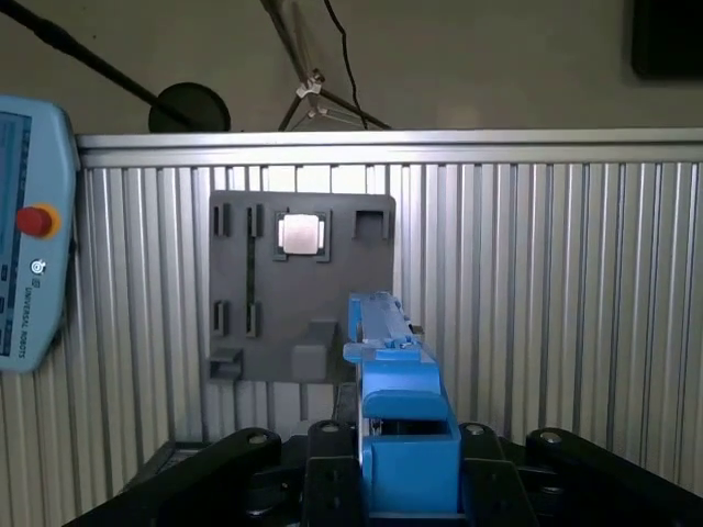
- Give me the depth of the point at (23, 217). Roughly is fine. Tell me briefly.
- The point at (23, 217) has a depth from the camera of 44 cm.
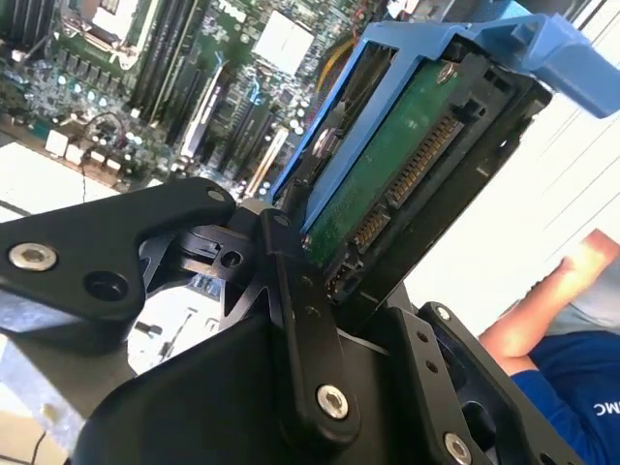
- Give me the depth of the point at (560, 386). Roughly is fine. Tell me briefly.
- The point at (560, 386) has a depth from the camera of 81 cm.
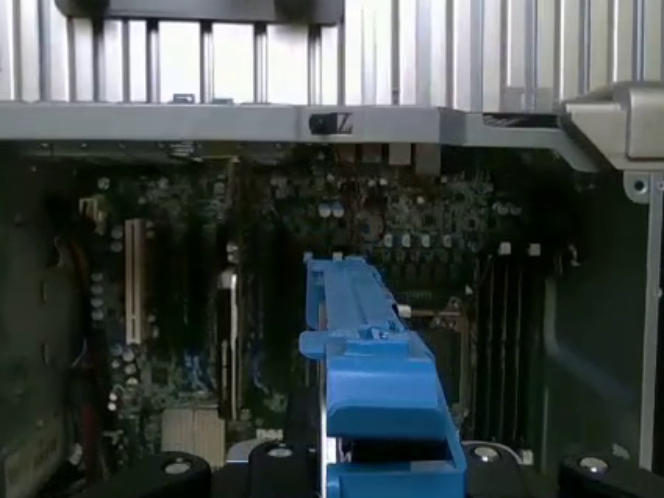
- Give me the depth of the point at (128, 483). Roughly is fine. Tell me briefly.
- The point at (128, 483) has a depth from the camera of 10 cm.
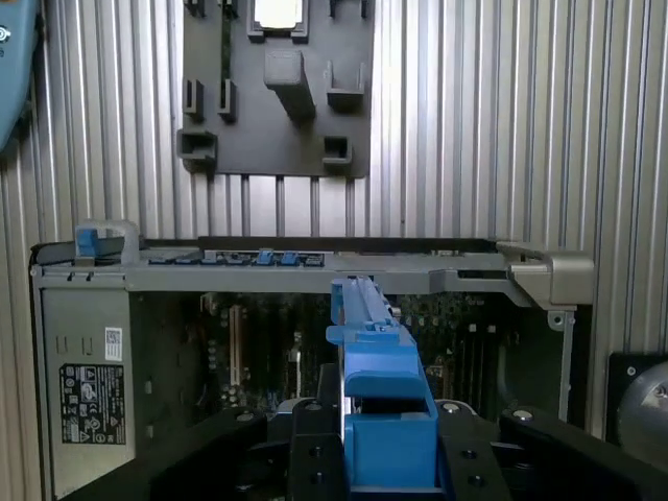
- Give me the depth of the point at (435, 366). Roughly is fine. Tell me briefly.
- The point at (435, 366) has a depth from the camera of 46 cm.
